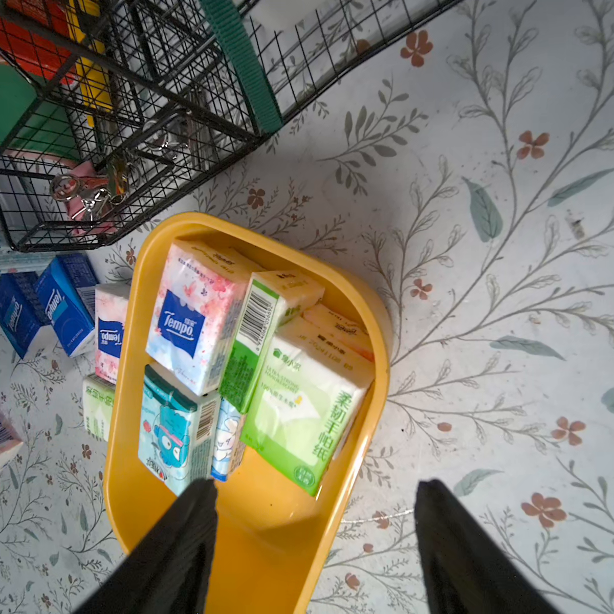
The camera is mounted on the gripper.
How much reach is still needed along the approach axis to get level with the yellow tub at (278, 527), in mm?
107 millimeters

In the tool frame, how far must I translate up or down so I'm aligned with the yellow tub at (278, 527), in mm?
down 186 millimeters

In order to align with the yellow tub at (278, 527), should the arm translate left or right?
left

